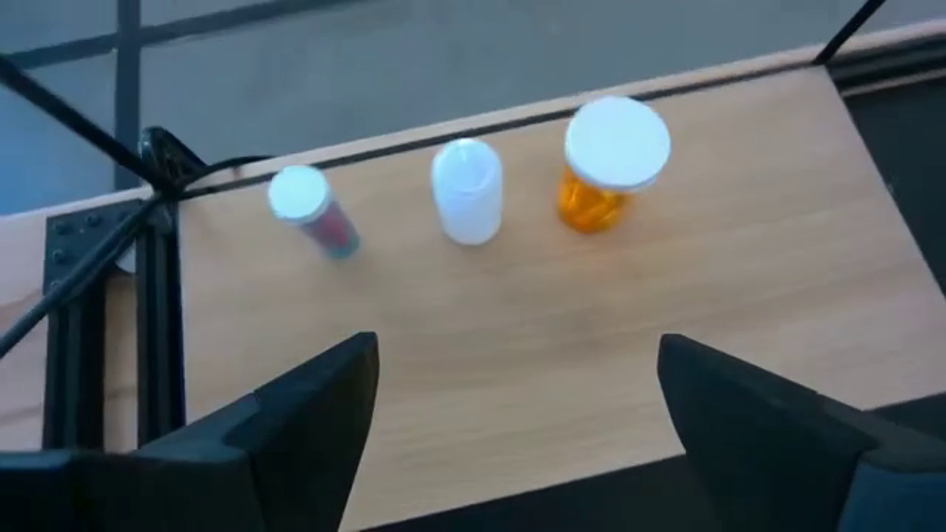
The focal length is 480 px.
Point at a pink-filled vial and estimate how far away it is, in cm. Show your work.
Pixel: (303, 204)
Opposite edges: (293, 225), (336, 201)
Apparent span = √((336 - 293)² + (225 - 201)²) = 49 px
True span ≈ 2.1 cm
Distance from the camera = focal length × true span / apparent span = 480 × 2.1 / 49 = 20.6 cm
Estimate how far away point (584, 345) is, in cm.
25.0
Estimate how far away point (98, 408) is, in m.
0.288
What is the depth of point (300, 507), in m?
0.070
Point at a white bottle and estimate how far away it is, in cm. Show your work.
Pixel: (467, 167)
Opposite edges: (433, 192), (501, 192)
Apparent span = 501 - 433 = 68 px
True span ≈ 3.1 cm
Distance from the camera = focal length × true span / apparent span = 480 × 3.1 / 68 = 21.9 cm
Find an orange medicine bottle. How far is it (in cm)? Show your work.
Pixel: (615, 135)
Opposite edges: (567, 160), (659, 171)
Apparent span = √((659 - 567)² + (171 - 160)²) = 93 px
True span ≈ 3.9 cm
Distance from the camera = focal length × true span / apparent span = 480 × 3.9 / 93 = 20.1 cm
